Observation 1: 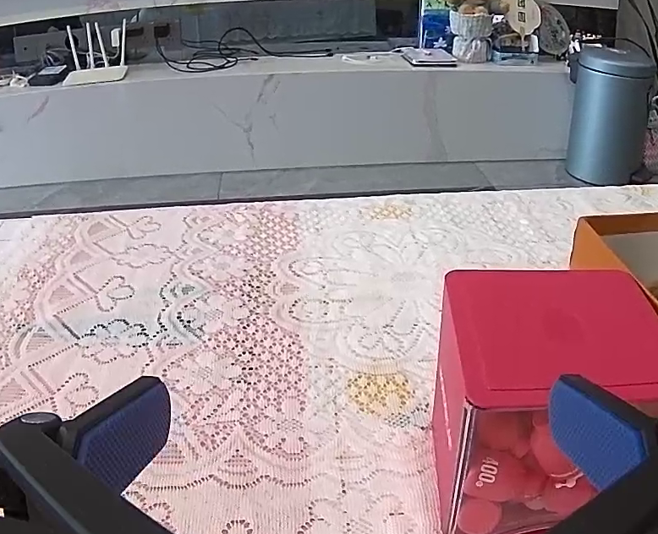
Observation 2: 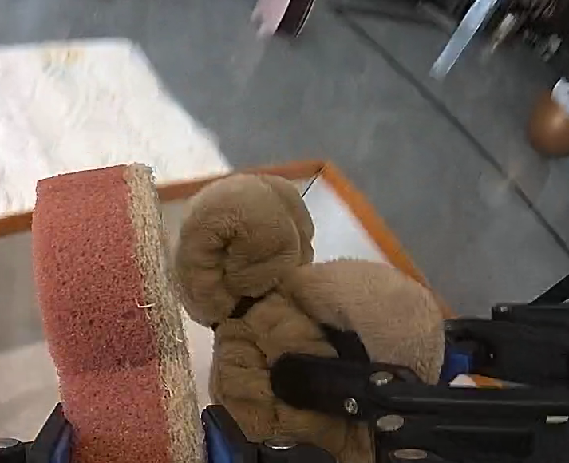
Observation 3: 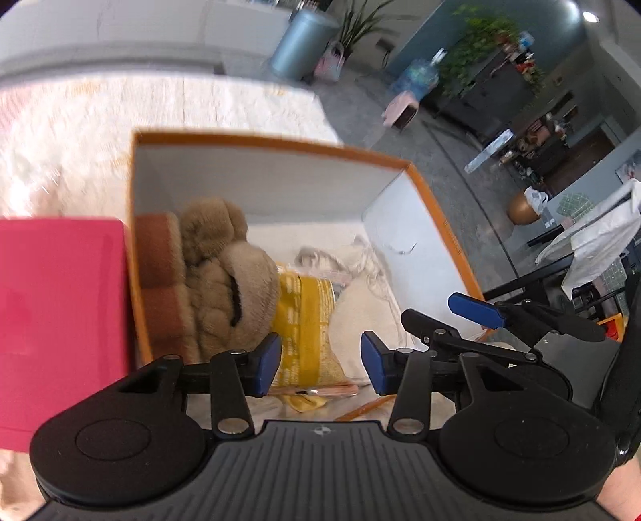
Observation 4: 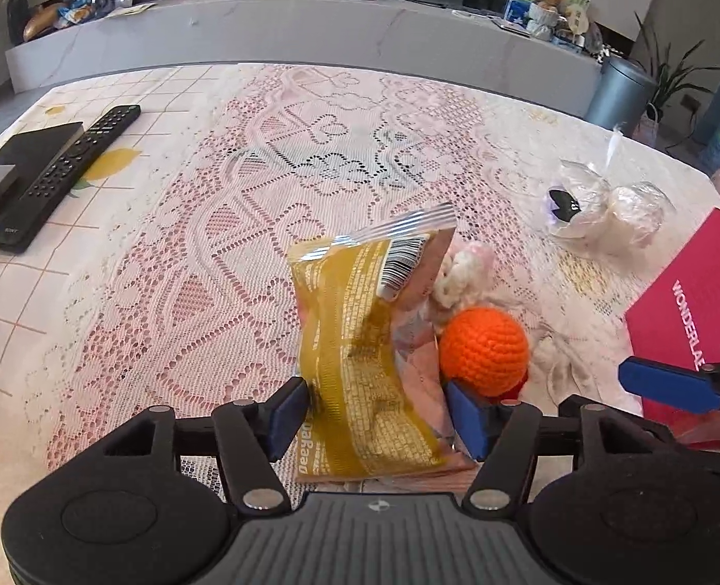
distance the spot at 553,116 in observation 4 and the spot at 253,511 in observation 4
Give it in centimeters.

about 56.2 cm

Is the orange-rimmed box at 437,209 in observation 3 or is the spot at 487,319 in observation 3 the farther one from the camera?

the orange-rimmed box at 437,209 in observation 3

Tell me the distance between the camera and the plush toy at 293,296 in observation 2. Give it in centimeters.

about 18.7 cm

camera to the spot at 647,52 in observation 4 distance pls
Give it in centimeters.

about 127.2 cm

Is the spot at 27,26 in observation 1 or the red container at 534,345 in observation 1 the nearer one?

the red container at 534,345 in observation 1

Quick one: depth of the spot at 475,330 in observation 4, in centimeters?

about 15.3 cm

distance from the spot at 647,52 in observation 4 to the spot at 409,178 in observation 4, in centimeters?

about 207.3 cm

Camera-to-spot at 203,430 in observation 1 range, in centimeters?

about 39.9 cm

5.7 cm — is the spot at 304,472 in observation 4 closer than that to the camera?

no

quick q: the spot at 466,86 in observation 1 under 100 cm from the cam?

no

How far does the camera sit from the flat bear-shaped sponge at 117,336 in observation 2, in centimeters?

about 12.3 cm

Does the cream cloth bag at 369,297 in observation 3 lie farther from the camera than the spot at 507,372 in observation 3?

yes

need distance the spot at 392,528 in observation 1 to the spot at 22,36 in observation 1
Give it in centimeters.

about 198.6 cm

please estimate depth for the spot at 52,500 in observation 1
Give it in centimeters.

about 7.4 cm

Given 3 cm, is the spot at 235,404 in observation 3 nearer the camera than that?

no

